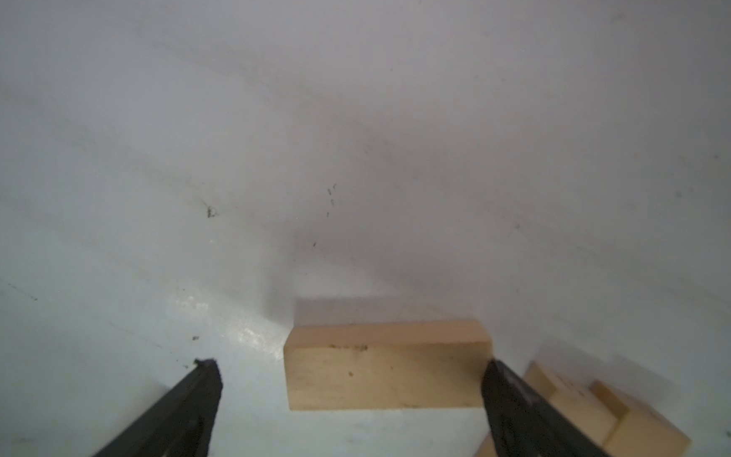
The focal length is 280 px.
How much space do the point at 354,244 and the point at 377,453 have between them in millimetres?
89

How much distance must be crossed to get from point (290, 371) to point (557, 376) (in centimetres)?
10.1

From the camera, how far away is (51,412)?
12.6cm

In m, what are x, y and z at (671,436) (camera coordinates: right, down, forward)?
(0.104, 0.066, 0.105)

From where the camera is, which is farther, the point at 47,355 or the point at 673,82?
the point at 47,355

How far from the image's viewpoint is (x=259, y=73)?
0.097m

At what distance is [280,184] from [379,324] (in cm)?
6.6

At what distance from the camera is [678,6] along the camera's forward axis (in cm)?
9.4

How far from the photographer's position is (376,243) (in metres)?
0.110

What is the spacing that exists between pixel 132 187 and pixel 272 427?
11.2 cm

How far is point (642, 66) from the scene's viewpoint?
3.81 inches

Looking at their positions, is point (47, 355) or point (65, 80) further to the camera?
point (47, 355)

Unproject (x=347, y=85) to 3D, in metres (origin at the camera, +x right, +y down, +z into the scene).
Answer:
(-0.007, -0.048, 0.098)

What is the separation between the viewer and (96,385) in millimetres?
123

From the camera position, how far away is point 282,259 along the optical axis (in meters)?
0.112

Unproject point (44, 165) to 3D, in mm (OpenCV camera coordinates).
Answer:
(-129, -24, 104)

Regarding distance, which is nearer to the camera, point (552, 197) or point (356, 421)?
point (552, 197)

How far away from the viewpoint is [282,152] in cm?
10.3

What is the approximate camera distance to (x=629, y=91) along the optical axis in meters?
0.098

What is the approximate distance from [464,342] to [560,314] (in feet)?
0.137

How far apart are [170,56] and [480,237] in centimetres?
13.0
